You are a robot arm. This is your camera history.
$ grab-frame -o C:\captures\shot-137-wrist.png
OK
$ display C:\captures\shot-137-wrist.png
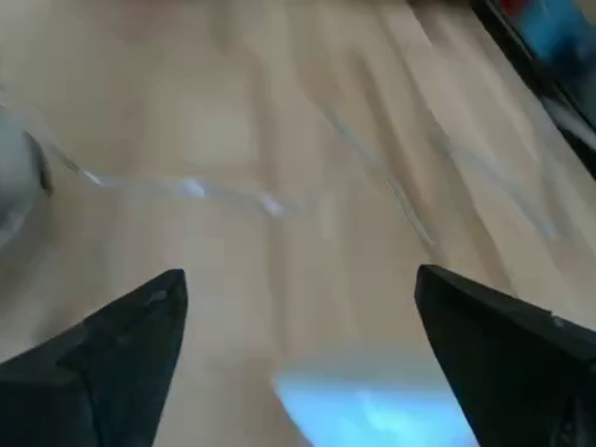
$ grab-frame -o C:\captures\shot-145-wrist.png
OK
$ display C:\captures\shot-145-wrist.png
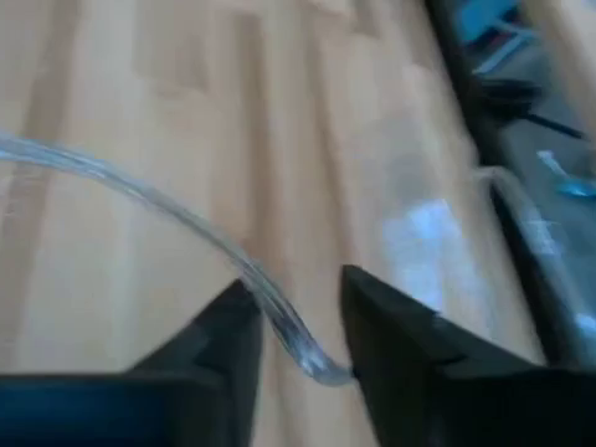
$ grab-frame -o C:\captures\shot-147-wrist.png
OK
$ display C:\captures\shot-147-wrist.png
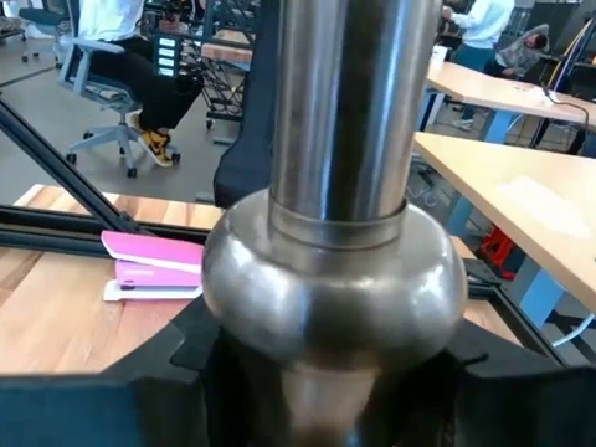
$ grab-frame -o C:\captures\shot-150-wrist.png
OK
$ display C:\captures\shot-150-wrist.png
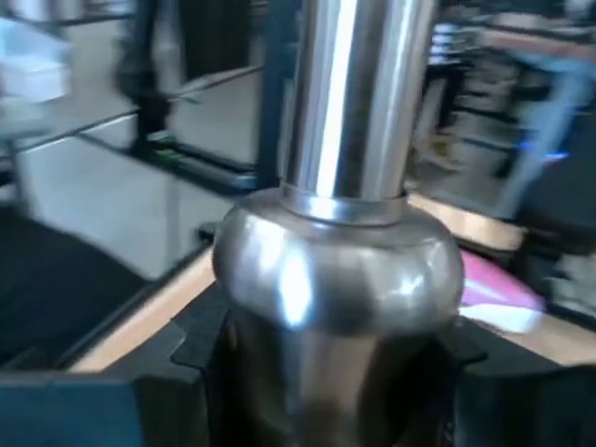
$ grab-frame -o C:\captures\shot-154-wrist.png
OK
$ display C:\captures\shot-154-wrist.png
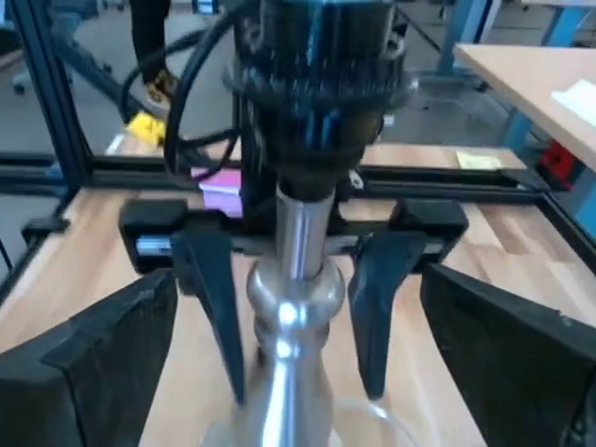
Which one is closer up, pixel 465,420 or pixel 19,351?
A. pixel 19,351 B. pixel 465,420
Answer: A.
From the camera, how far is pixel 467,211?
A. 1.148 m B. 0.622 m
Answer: B.
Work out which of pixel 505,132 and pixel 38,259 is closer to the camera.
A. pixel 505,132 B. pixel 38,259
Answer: B.
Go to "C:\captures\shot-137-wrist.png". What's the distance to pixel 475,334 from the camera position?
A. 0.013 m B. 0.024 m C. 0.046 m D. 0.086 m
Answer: D.
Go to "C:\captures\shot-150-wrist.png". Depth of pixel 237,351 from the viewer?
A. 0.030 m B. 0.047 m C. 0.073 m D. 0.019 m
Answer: C.
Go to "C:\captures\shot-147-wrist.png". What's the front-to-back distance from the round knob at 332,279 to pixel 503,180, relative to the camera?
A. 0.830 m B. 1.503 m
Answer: A.
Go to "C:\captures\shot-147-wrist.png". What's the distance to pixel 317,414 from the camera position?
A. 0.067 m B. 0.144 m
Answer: A.
